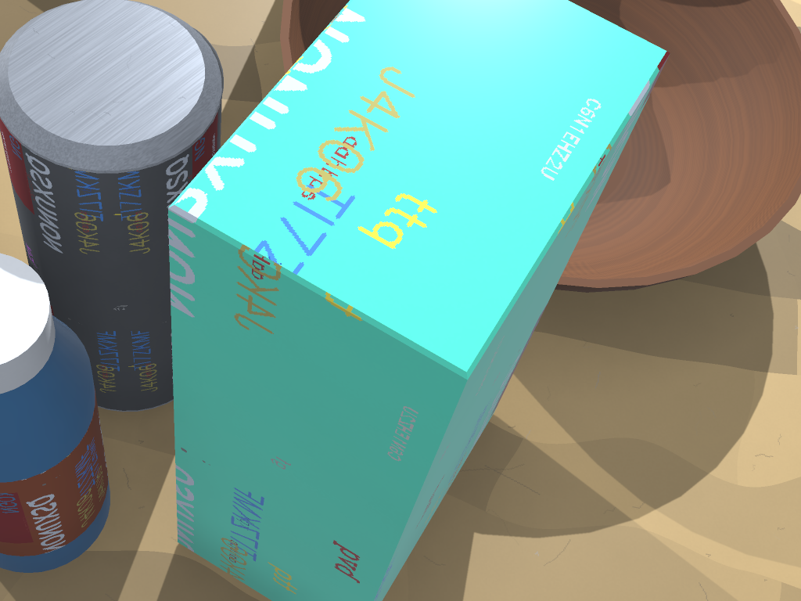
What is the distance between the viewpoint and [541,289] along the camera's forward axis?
275 mm

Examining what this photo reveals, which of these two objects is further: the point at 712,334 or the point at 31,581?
the point at 712,334

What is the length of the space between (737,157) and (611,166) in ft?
0.63

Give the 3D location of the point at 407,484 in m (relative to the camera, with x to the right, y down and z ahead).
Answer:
(0.001, 0.038, 0.251)

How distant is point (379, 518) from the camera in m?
0.27

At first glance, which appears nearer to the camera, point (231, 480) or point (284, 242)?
point (284, 242)

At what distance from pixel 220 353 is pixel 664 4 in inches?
11.87

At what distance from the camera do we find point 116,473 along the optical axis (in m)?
0.37

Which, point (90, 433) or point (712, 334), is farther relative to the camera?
point (712, 334)

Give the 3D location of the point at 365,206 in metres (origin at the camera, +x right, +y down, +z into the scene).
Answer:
(-0.006, -0.017, 0.221)

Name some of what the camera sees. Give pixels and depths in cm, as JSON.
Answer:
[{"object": "can", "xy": [108, 174], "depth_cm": 27.5}]

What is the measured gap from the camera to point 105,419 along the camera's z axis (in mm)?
382

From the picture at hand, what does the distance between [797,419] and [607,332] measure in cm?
7.2

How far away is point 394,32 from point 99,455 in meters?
0.15

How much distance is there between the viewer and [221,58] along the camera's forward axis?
465mm

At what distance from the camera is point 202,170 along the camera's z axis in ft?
0.72

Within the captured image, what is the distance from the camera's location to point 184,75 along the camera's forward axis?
0.29 m

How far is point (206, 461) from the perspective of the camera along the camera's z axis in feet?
0.99
